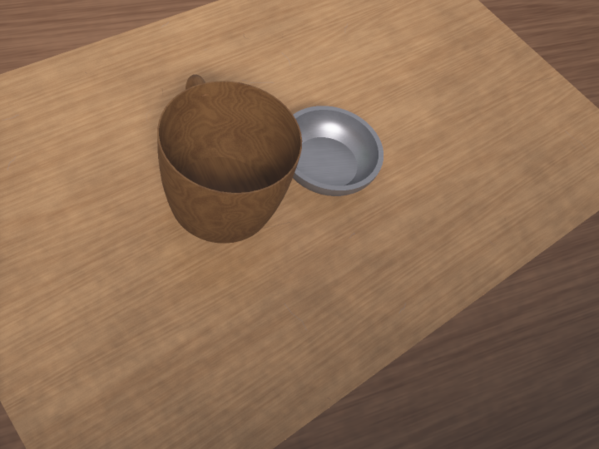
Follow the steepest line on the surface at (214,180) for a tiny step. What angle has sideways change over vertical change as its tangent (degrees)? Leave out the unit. 90
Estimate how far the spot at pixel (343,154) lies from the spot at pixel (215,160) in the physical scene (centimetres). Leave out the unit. 10.8
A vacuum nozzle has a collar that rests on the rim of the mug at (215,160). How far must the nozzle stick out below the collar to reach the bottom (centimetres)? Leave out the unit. 7.6
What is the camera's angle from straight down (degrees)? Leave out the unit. 34
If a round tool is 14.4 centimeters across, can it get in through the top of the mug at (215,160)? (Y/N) N
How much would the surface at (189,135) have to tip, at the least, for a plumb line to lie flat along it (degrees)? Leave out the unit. 8
